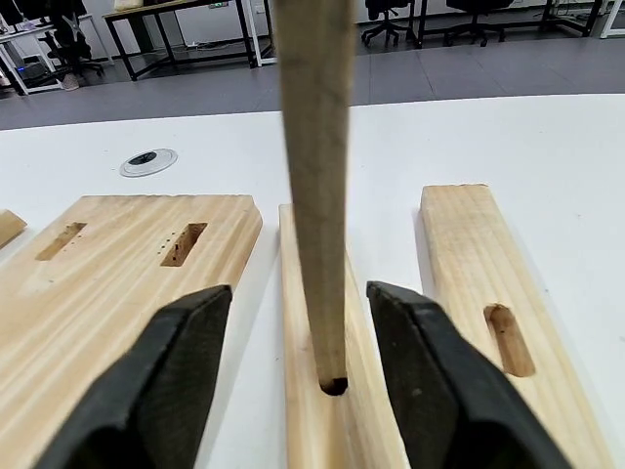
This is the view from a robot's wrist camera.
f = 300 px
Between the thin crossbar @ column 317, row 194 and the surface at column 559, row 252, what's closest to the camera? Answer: the thin crossbar @ column 317, row 194
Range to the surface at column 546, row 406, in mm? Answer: about 98 mm
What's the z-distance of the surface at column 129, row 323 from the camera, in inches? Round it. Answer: about 5 in
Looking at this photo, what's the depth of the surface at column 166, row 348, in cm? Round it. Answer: about 6 cm
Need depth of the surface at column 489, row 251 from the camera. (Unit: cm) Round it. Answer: about 15 cm
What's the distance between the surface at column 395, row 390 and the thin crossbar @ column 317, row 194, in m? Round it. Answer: about 0.06 m
